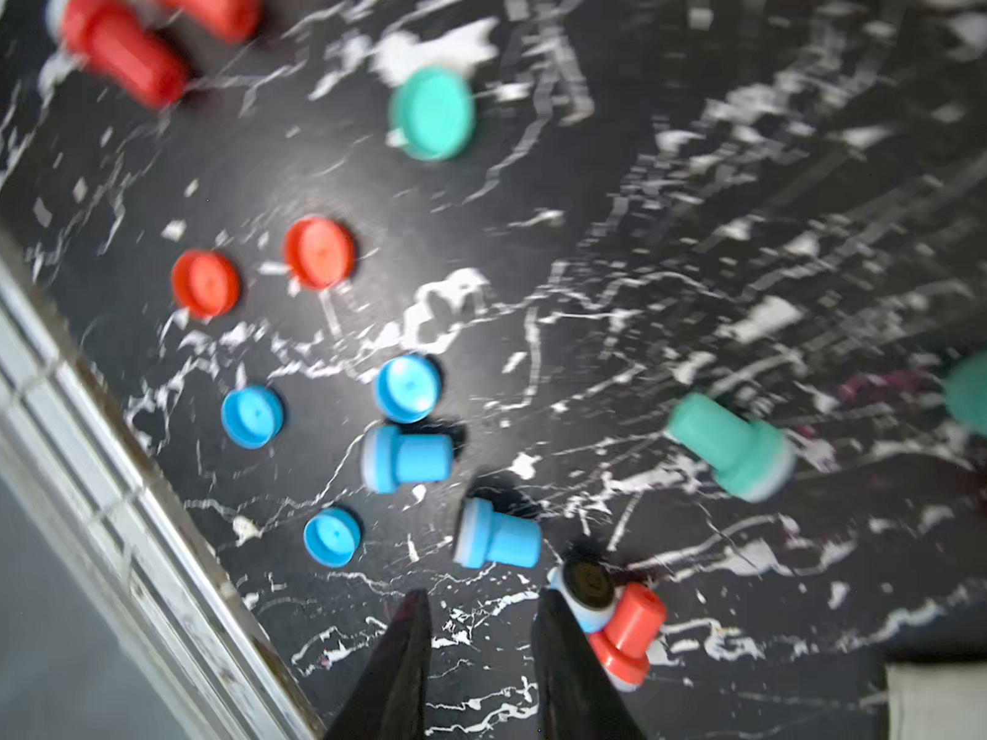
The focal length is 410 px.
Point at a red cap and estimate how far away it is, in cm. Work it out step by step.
Pixel: (207, 286)
Endpoints: (172, 284), (240, 284)
Span in pixels = 240 - 172 = 68 px
Physical span: about 3.0 cm
Distance = focal length * physical span / span in pixels = 410 * 3.0 / 68 = 18.1 cm
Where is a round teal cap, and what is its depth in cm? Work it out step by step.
Pixel: (433, 116)
Endpoints: (390, 113), (474, 113)
Span in pixels = 474 - 390 = 84 px
Physical span: about 2.9 cm
Distance = focal length * physical span / span in pixels = 410 * 2.9 / 84 = 14.2 cm
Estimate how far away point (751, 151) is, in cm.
13.4
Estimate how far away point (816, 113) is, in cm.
12.9
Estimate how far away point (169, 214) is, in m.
0.180
